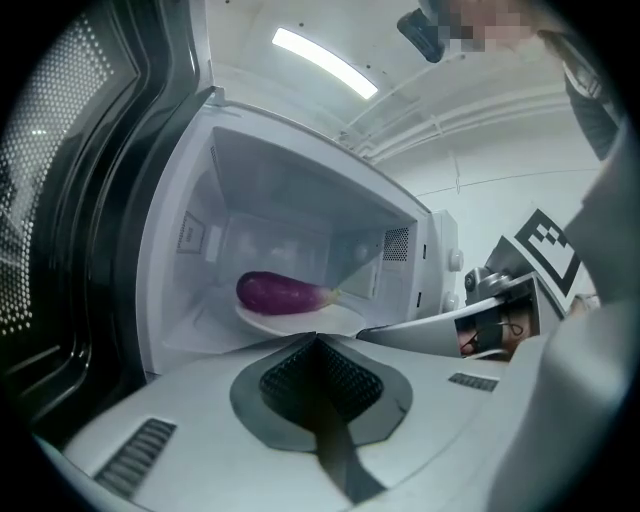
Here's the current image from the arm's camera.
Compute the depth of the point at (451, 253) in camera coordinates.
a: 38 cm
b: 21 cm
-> b
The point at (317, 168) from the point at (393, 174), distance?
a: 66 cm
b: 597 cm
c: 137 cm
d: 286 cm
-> d
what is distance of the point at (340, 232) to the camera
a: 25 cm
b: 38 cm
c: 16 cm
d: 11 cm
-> b
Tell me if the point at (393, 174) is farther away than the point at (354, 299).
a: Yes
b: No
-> a
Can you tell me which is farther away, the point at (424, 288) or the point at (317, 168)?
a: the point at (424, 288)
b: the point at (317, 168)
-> a
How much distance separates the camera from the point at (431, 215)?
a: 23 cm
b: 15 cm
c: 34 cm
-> a
